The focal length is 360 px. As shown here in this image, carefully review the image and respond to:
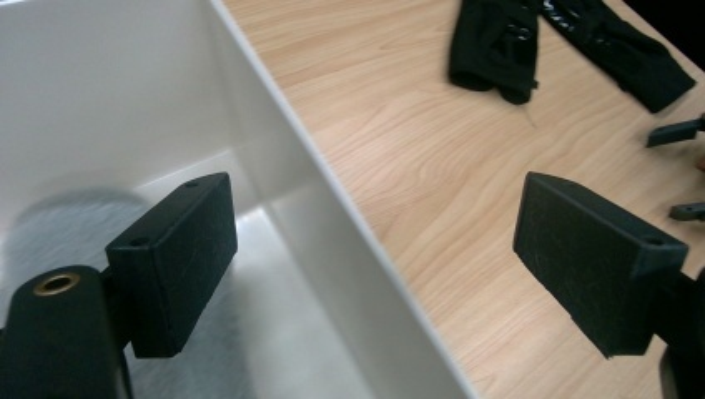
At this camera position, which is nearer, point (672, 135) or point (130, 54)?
point (130, 54)

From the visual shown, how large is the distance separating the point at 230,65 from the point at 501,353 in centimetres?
26.1

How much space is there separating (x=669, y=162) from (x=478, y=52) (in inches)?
9.31

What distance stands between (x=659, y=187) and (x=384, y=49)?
31.2cm

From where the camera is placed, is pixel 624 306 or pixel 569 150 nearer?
pixel 624 306

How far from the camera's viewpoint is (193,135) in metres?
0.252

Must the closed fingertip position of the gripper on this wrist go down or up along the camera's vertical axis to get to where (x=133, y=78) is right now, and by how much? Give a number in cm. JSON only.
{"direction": "up", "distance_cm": 6.1}

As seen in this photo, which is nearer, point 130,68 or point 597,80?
point 130,68

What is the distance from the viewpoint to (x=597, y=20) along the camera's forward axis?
0.433 metres

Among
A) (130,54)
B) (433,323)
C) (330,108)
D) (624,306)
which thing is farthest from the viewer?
(330,108)

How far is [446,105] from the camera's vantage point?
35.4cm

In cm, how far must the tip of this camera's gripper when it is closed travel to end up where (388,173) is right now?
20.3

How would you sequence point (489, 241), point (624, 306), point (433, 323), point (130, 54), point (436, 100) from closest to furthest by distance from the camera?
point (624, 306) → point (130, 54) → point (433, 323) → point (489, 241) → point (436, 100)

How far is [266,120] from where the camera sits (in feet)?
0.564

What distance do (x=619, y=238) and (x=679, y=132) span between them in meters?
0.404

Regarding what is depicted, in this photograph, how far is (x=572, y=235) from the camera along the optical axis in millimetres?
77

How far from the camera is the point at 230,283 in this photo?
0.243 m

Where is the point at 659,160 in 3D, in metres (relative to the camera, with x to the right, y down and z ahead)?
(0.324, -0.042, 0.378)

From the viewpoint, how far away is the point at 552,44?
1.406 ft

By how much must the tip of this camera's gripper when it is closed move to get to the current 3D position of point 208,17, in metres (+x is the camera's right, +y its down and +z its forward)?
(-0.076, -0.085, 0.069)

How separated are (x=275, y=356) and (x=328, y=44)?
288 mm

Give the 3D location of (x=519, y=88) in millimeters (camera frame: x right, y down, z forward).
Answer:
(167, -111, 360)

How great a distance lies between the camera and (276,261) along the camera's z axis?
256mm

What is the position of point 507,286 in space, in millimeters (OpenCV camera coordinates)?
(123, 69, 285)

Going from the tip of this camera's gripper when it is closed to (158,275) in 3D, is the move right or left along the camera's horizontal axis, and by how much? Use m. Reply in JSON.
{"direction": "left", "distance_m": 0.039}

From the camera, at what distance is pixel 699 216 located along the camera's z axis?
32.4cm

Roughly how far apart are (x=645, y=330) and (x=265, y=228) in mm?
231
